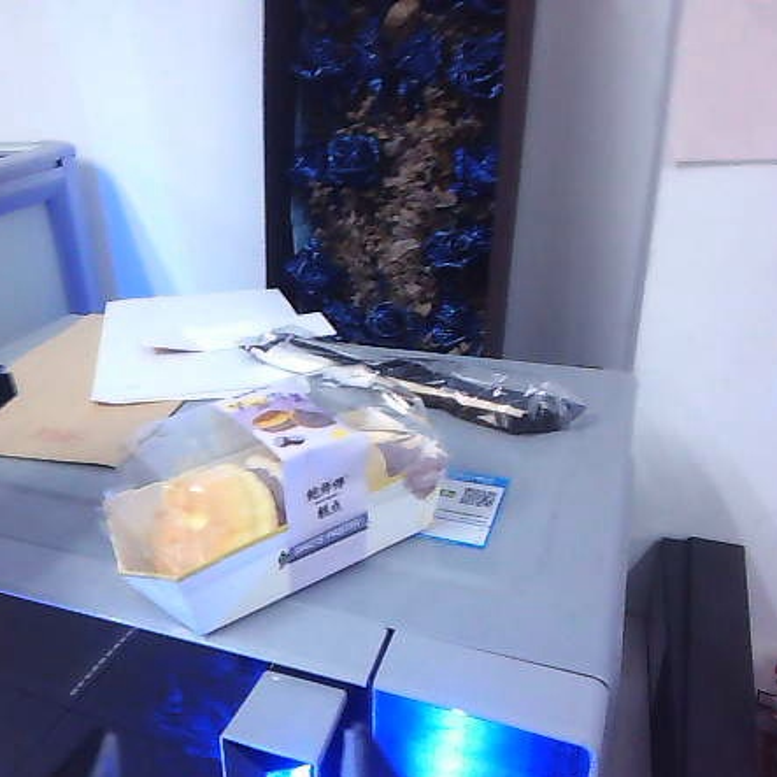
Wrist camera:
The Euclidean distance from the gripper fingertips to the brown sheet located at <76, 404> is 17.0 in.
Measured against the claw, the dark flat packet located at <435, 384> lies right.
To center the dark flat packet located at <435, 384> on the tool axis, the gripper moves 3.2 in to the right and 6.1 in down.
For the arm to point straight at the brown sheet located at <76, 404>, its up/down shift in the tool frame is 6.8 in down.
